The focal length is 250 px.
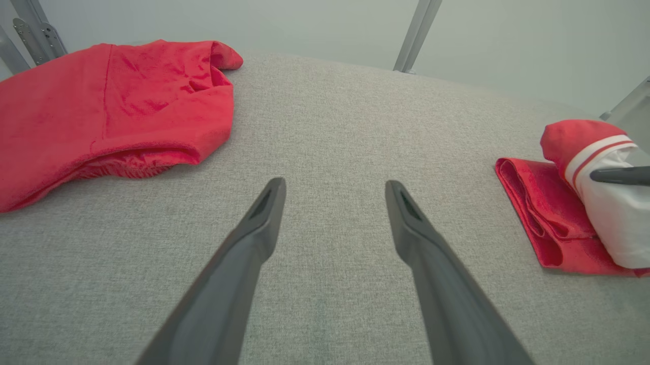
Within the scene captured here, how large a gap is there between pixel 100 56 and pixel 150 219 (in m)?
0.179

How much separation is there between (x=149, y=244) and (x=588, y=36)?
120.0 centimetres

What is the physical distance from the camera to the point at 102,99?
0.221 m

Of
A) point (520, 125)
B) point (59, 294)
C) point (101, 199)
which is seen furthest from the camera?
point (520, 125)

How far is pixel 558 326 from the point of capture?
0.662ft

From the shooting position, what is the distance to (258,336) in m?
0.161

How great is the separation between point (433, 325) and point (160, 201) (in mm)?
210

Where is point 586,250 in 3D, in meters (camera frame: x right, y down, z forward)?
(0.253, 0.073, 0.226)

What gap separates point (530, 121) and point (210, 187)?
1.649 feet

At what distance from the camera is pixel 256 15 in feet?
2.043

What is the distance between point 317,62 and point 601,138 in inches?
14.58

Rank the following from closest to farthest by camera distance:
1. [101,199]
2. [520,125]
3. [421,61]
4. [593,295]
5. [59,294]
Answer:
[59,294], [101,199], [593,295], [520,125], [421,61]

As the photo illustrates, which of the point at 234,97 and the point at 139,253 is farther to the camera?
the point at 234,97

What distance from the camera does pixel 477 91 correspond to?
0.467 m

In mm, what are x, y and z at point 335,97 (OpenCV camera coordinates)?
(16, -106, 336)

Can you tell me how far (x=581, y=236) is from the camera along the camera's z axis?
0.232m

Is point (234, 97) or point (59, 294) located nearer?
point (59, 294)

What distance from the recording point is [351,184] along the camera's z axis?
242mm

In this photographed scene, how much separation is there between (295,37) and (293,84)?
417 millimetres

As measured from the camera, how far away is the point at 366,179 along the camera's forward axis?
249 mm

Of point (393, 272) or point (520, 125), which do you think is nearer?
point (393, 272)

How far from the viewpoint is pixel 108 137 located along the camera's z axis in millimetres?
209

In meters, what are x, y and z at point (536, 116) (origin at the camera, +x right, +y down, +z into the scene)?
(0.383, -0.106, 0.434)
